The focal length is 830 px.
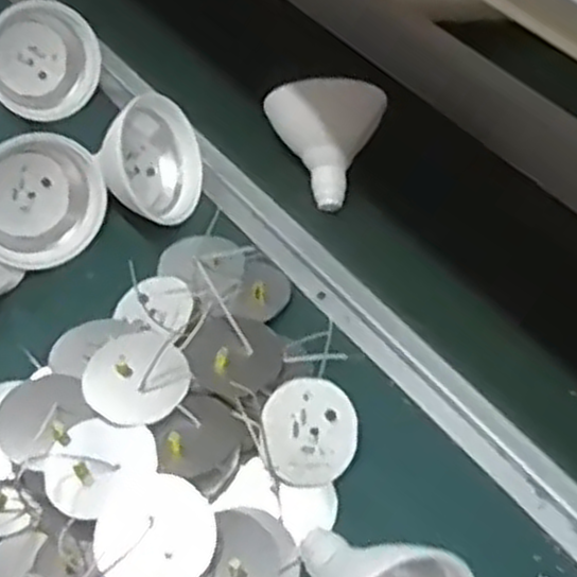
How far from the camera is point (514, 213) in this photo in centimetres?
70.4

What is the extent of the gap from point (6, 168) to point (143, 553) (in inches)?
14.40

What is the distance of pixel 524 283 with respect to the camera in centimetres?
69.4

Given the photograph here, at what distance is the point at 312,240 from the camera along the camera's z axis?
76.8cm

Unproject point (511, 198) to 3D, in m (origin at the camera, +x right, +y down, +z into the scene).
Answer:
(0.194, -0.078, 0.706)

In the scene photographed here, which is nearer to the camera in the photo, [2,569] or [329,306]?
[2,569]

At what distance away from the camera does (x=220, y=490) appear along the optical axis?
0.612m

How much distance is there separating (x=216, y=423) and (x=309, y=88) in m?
0.311

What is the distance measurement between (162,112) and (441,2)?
35.8cm

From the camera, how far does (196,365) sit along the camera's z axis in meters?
0.636

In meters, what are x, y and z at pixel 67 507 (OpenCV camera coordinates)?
(-0.147, 0.145, 0.574)

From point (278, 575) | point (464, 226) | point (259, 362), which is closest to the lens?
point (278, 575)

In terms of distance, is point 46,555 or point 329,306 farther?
point 329,306

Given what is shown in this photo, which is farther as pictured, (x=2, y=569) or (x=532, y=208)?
(x=532, y=208)

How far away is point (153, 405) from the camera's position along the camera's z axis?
0.612 meters

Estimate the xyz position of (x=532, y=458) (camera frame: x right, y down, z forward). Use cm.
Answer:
(19.0, 13.1, 64.2)

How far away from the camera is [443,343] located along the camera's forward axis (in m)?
0.721

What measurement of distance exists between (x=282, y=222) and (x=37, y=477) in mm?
310

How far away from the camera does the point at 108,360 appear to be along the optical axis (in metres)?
0.637

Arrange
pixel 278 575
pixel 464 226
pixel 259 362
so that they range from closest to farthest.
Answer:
pixel 278 575 < pixel 259 362 < pixel 464 226

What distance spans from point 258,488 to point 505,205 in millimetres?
317

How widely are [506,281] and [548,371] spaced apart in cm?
8.3

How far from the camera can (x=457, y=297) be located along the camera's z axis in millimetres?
722
